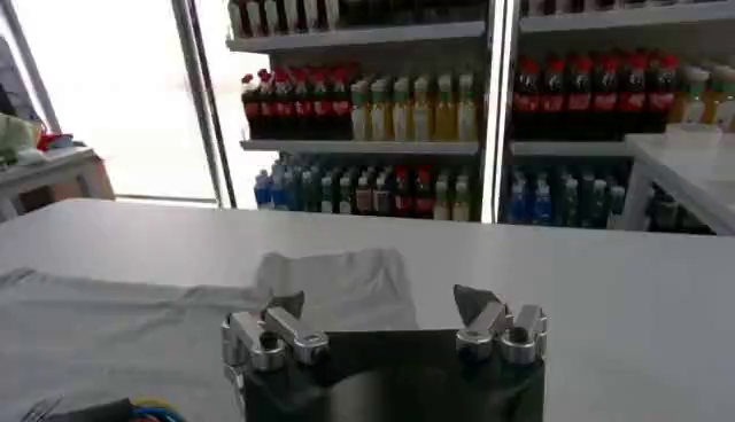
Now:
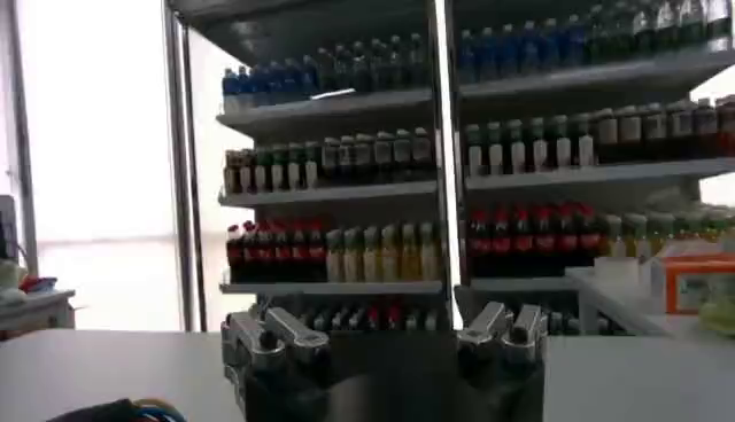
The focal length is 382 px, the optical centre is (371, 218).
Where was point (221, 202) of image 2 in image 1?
[229, 46]
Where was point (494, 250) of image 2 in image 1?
[542, 110]
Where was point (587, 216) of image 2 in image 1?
[664, 68]
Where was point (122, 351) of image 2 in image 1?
[147, 228]
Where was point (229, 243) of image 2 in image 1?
[244, 96]
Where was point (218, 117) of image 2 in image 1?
out of view
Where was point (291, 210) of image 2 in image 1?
[310, 55]
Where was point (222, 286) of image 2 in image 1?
[242, 142]
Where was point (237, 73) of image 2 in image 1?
out of view
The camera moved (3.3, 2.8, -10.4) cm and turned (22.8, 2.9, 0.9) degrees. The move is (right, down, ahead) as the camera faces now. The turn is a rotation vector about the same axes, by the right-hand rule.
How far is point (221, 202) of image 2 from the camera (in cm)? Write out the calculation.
In image 1: (229, 46)
Lens distortion: small
Corrected for the turn = (229, 46) rotated by (-22.8, -2.9, -0.9) degrees = (219, 209)
Disparity in y = 209 - 202 = 7 px, too small to triangulate
Depth ~ 158.2 cm
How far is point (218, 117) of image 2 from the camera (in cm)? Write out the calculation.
In image 1: out of view, so can't triangulate
Depth ~ 160.7 cm
